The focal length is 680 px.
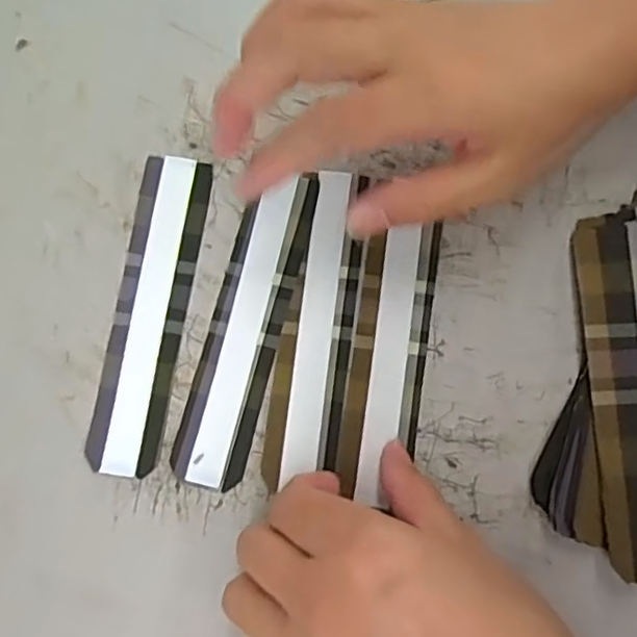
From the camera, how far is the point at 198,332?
0.299 metres

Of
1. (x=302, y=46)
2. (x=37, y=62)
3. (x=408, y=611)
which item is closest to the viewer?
(x=408, y=611)

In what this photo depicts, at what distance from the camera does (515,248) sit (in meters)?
0.300

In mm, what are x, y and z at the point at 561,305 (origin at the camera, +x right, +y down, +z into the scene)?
(105, -6, 293)

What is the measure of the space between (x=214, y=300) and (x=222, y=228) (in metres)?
0.033

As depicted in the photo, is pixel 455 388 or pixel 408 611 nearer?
pixel 408 611

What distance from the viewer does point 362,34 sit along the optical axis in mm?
227

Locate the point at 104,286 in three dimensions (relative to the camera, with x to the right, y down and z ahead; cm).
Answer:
(-9.6, -1.4, 30.2)

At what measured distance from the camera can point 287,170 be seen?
24.0cm

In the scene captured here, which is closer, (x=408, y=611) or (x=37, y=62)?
(x=408, y=611)

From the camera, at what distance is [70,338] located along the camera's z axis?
0.298 meters

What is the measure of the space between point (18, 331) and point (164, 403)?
73 millimetres

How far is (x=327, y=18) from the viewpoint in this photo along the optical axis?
227 mm

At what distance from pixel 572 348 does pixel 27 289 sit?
0.794ft

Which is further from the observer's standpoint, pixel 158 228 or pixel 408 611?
pixel 158 228

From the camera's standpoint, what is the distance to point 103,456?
29.0 cm

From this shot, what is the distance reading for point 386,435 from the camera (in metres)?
0.285

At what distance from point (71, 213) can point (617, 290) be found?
243mm

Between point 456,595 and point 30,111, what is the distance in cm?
28.0

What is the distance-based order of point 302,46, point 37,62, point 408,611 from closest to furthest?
1. point 408,611
2. point 302,46
3. point 37,62

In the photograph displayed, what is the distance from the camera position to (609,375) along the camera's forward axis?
10.86 inches

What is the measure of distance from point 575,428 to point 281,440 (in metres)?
0.121

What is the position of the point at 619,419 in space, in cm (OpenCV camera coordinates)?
(12.1, 4.1, 27.2)
